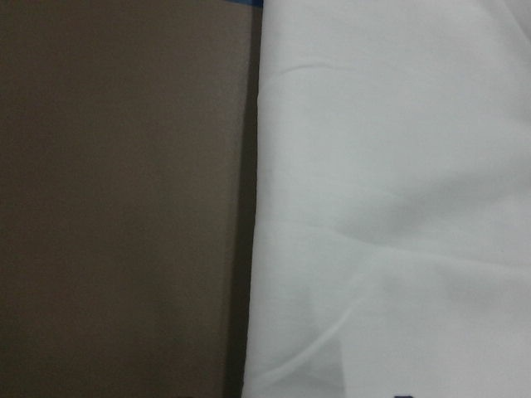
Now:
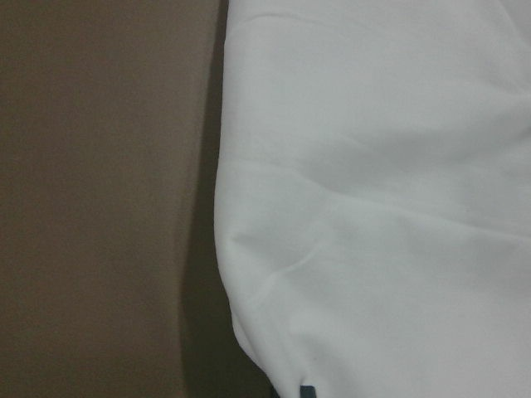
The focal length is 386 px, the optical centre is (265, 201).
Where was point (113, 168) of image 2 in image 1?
[144, 211]
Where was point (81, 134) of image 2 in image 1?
[112, 178]
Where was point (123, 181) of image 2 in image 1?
[154, 224]
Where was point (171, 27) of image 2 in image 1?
[196, 62]
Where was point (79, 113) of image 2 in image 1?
[109, 156]
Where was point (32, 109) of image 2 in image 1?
[63, 154]
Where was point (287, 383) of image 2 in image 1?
out of view
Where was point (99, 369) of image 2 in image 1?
out of view
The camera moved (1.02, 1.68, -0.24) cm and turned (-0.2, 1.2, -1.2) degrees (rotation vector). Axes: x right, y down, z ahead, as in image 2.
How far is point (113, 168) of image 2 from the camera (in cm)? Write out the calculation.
Match in image 1: (144, 211)
Lens distortion: small
Without the rotation = (144, 211) rotated by (0.2, -1.2, 1.2) degrees = (135, 207)
Parallax in y = 207 - 168 = 39 px
Pixels from centre = 207 - 201 = 6 px
Depth = (focal length * move down - pixels from centre * move ahead) / parallax = (386 * 1.68 - 6 * (-0.24)) / 39 = (648.48 - (-1.44)) / 39 = 649.92 / 39 = 16.7 cm
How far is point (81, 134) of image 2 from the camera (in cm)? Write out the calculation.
Match in image 1: (112, 178)
Lens distortion: small
Without the rotation = (112, 178) rotated by (0.2, -1.2, 1.2) degrees = (103, 173)
Parallax in y = 173 - 134 = 39 px
Pixels from centre = 173 - 201 = -28 px
Depth = (focal length * move down - pixels from centre * move ahead) / parallax = (386 * 1.68 - (-28) * (-0.24)) / 39 = (648.48 - 6.72) / 39 = 641.76 / 39 = 16.5 cm
